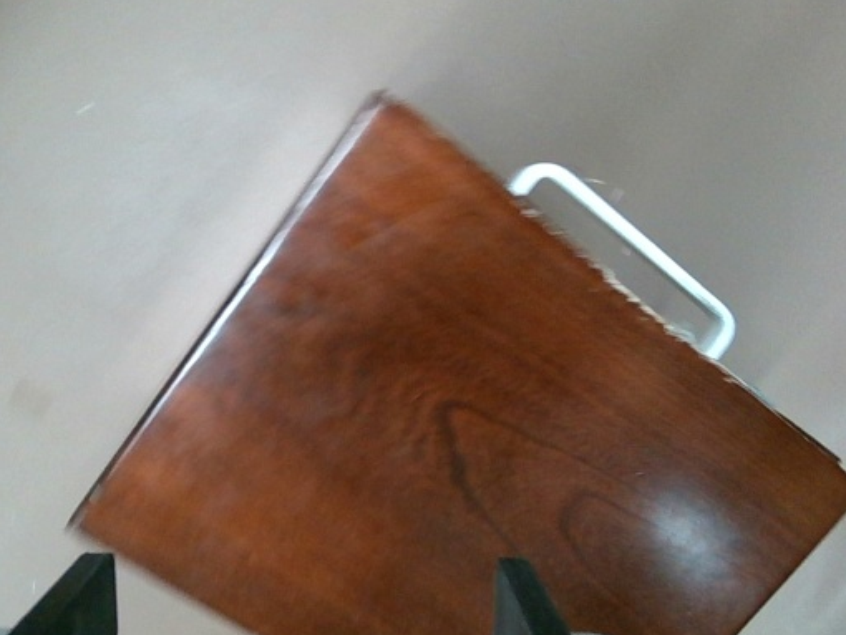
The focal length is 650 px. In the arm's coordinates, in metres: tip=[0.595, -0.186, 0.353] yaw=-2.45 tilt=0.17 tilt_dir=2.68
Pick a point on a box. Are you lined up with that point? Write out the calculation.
Box: pixel (476, 455)
Where the gripper would land: (305, 385)
Offset right in the image ≈ 0.086 m
Offset up in the image ≈ -0.041 m
Image right, in the arm's axes = (cos(yaw), sin(yaw)) = (cos(-2.45), sin(-2.45)) = (-0.770, -0.638)
Image up, in the arm's axes = (-sin(yaw), cos(yaw)) = (0.638, -0.770)
Move = offset right × image right + offset up × image up = 0.086 × (-0.770, -0.638) + (-0.041) × (0.638, -0.770) = (-0.092, -0.023) m
Goal = tip + move = (0.595, -0.186) + (-0.092, -0.023) = (0.503, -0.209) m
Distance to move = √((-0.092)² + (-0.023)²) = 0.095 m
Lined up (within 0.02 m)? 0.095 ≥ 0.02, so no
